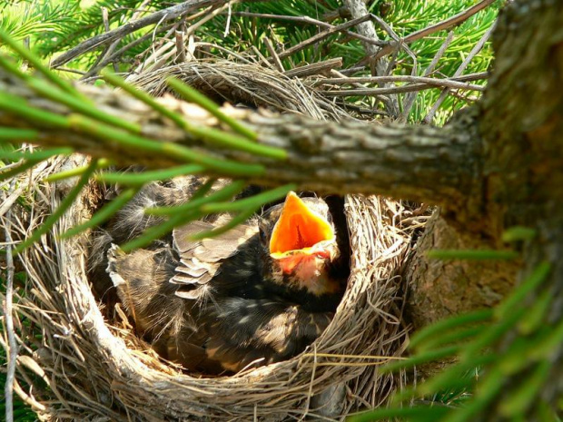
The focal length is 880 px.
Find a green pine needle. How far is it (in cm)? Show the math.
Position in the image: (81, 105)
Endpoints: (27, 82), (140, 132)
Span in the image = √((140 - 27)² + (132 - 82)²) = 124 px
True span ≈ 3.3 cm
Depth = focal length · true span / span in the image = 880 · 3.3 / 124 = 23.4 cm
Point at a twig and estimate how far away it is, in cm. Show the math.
Position in the image: (402, 79)
Endpoints: (313, 84), (488, 75)
Span in the image = √((488 - 313)² + (84 - 75)²) = 175 px
True span ≈ 8.3 cm
Depth = focal length · true span / span in the image = 880 · 8.3 / 175 = 41.7 cm
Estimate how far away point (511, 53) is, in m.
0.253
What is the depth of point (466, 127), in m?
0.267
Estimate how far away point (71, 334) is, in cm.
42.3
